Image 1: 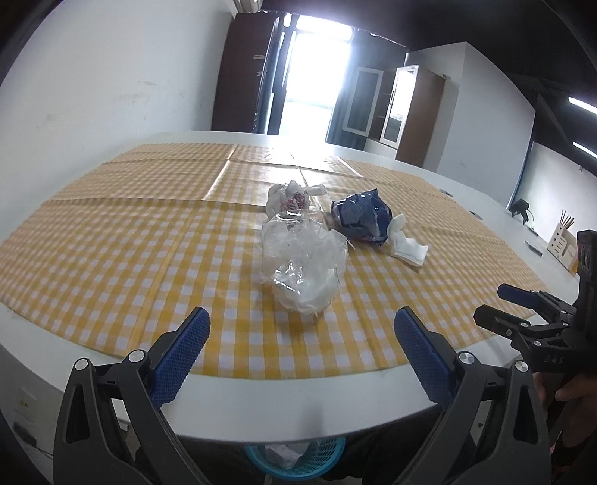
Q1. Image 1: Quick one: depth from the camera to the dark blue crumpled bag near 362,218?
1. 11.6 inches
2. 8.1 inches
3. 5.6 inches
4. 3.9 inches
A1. 1.

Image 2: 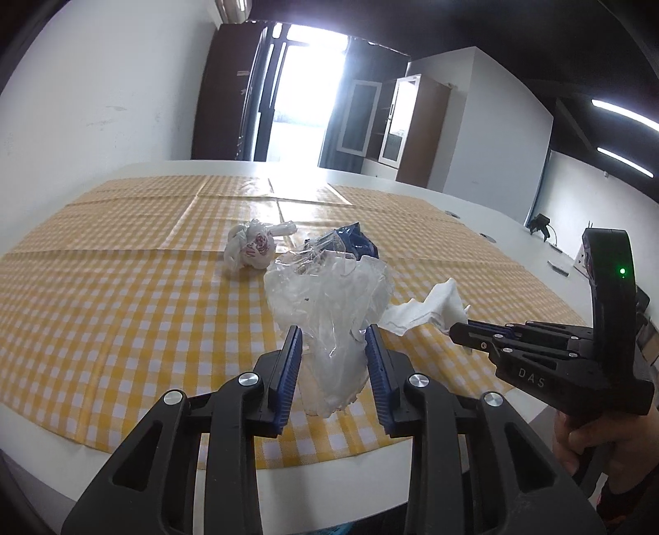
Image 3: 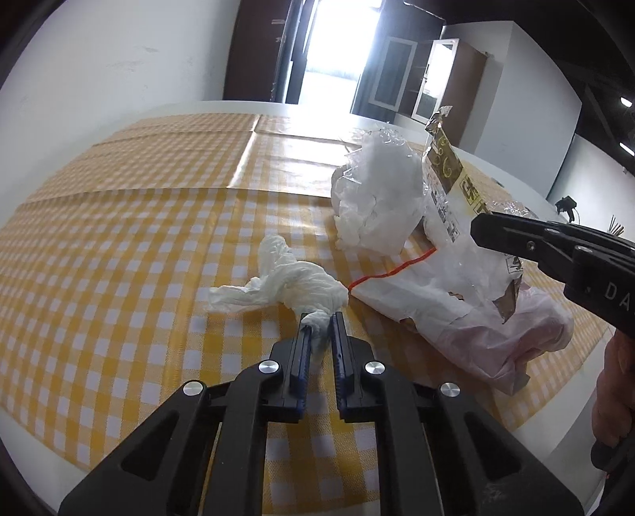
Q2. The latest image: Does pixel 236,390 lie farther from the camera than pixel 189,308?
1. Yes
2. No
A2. 2.

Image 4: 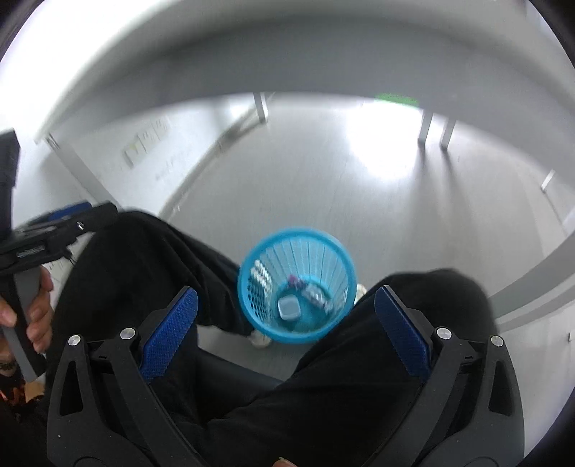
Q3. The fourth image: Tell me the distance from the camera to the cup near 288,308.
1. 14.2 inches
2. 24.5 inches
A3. 2.

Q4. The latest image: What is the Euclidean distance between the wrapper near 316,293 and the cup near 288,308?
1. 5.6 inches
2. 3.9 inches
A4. 2.

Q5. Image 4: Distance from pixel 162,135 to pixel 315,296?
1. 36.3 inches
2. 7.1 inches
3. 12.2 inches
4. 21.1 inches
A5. 1.

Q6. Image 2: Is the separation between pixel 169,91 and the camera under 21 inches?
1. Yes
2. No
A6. 2.

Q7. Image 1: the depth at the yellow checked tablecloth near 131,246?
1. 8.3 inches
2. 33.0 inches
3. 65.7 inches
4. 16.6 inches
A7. 1.

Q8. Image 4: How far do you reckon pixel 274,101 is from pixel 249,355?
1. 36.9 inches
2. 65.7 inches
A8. 2.

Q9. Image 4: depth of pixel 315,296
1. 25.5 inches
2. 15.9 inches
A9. 1.

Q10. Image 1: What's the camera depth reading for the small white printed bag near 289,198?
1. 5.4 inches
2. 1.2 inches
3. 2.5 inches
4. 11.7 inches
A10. 4.

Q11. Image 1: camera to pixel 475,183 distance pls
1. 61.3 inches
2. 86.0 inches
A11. 2.

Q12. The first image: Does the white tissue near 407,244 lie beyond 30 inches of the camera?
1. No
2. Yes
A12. 1.

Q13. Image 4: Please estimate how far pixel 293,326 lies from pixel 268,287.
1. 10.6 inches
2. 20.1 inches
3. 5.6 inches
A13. 3.

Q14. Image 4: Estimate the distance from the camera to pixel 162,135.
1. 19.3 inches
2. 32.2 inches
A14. 2.

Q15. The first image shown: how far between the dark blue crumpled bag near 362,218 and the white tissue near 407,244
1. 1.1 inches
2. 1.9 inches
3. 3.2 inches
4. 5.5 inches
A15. 3.

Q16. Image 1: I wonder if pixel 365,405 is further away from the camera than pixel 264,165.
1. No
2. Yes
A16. 1.

